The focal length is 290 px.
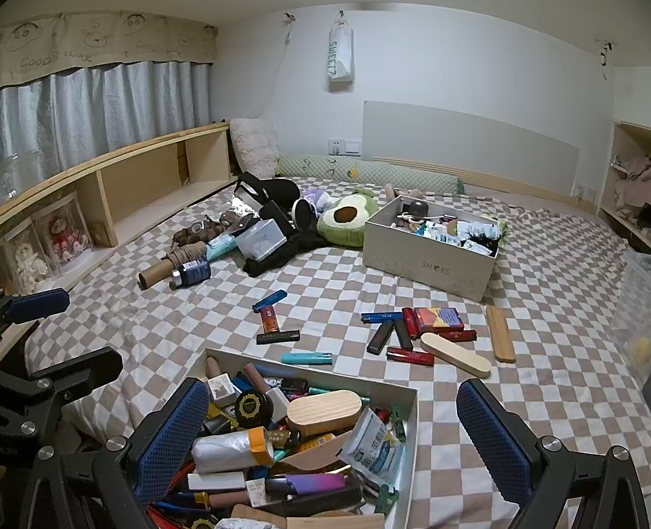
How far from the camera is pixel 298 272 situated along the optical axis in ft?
2.318

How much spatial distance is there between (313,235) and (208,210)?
0.458 meters

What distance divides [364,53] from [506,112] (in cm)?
74.6

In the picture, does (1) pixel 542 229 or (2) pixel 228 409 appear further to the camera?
(1) pixel 542 229

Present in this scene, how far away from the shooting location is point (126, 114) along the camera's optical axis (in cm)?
92.4

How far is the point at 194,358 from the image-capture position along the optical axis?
0.444 metres

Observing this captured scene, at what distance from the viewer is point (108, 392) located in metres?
0.344

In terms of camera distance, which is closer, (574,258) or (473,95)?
(574,258)

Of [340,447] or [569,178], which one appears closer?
[340,447]

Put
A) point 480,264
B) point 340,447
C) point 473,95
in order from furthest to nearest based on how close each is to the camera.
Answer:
point 473,95
point 480,264
point 340,447

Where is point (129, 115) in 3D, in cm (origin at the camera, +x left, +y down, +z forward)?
(84.6, -67.4, 95.2)

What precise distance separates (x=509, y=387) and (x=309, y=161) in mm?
1315

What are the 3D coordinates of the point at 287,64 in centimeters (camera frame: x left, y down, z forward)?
(20.7, -106.6, 128.4)

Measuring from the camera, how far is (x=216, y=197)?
45.58 inches

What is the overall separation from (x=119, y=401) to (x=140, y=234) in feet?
2.176

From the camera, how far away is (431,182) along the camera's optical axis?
1287 millimetres

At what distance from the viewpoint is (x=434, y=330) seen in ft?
1.632

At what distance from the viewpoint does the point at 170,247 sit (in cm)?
78.3

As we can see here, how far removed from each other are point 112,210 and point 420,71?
57.98 inches

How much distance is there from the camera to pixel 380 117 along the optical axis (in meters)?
1.316

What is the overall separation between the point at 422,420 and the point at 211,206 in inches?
39.99

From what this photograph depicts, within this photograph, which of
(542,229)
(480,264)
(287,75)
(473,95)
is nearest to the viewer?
(480,264)

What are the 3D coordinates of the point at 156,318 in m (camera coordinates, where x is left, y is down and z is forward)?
(0.345, 0.101, 0.520)
